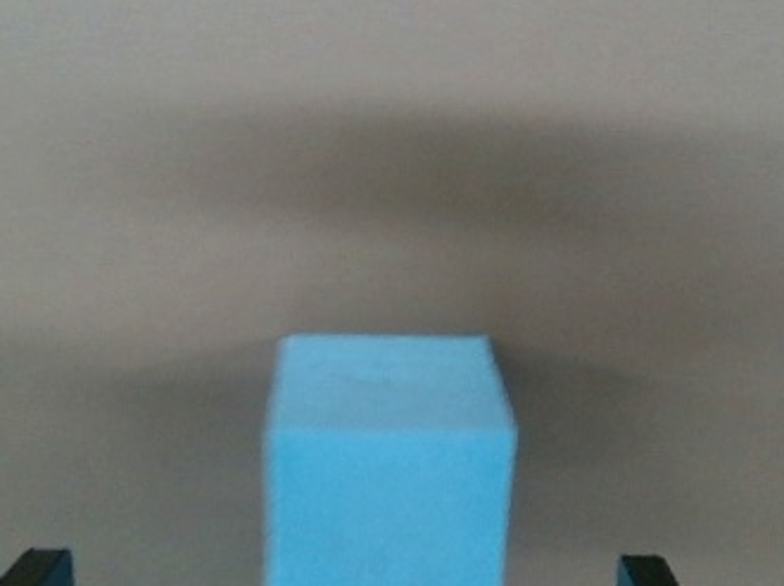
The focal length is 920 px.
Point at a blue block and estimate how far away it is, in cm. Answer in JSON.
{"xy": [390, 428], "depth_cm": 20.4}
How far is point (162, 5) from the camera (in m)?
0.246
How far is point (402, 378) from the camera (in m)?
0.237
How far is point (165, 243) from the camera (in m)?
0.264
